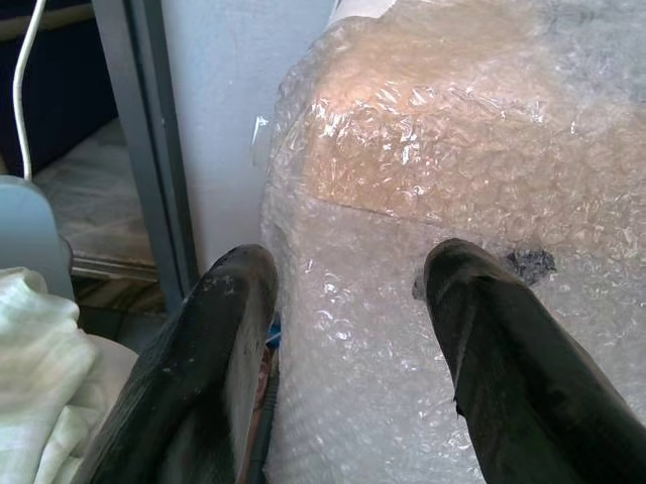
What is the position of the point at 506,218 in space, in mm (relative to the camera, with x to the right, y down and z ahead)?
(71, -9, 163)

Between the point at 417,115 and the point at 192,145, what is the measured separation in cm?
69.6

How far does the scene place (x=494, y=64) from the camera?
0.522 ft

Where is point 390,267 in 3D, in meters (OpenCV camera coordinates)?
(0.028, 0.012, 0.183)

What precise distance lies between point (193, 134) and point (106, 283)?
51.8 centimetres

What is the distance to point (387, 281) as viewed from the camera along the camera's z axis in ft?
0.61

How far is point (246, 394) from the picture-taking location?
0.238 ft

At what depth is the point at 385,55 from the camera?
0.17 meters

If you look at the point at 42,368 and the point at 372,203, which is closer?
the point at 372,203

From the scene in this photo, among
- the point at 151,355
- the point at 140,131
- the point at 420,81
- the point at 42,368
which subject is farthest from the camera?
the point at 140,131

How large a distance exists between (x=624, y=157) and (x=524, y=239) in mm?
44

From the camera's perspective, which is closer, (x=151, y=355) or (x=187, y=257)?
(x=151, y=355)

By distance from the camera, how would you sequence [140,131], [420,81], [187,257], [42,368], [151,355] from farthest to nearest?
[187,257] → [140,131] → [42,368] → [420,81] → [151,355]

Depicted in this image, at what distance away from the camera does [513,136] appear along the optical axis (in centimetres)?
15.0

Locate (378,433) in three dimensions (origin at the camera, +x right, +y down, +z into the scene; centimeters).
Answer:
(2.7, 10.4, 21.9)

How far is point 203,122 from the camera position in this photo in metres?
0.75

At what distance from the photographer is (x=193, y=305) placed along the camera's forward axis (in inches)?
2.74

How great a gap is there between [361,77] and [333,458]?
8.53 inches

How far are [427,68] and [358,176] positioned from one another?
0.05 m

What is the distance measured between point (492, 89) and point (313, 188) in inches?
3.15

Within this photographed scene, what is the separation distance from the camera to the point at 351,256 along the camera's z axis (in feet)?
0.61

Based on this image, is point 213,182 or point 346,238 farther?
point 213,182

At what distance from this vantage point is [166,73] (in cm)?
68.7
